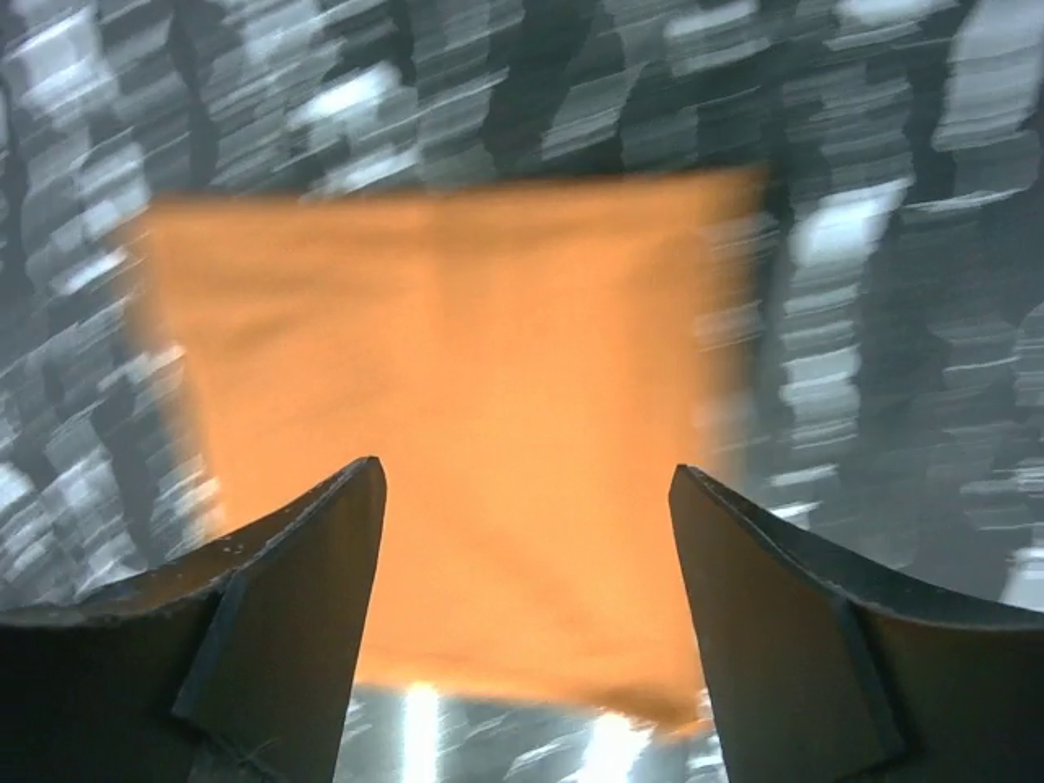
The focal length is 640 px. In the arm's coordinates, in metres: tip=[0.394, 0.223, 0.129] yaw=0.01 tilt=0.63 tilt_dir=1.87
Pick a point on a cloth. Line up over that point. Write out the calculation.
Cloth: pixel (498, 341)
Where the gripper would land: (583, 369)
Gap right in the picture ~ -0.036 m
Gap up in the picture ~ 0.010 m
Picture right, in the arm's axes = (cos(yaw), sin(yaw)) = (cos(0.01), sin(0.01)) = (1.000, 0.010)
Picture up, in the arm's axes = (-sin(yaw), cos(yaw)) = (-0.010, 1.000)
Move = gap right * picture right + gap up * picture up = -0.036 * (1.000, 0.010) + 0.010 * (-0.010, 1.000) = (-0.036, 0.010) m
New position = tip + move = (0.394, 0.223) + (-0.036, 0.010) = (0.358, 0.233) m
Distance to move = sqrt((-0.036)**2 + 0.010**2) = 0.037 m
Lined up already (within 0.02 m)? 0.037 >= 0.02, so no
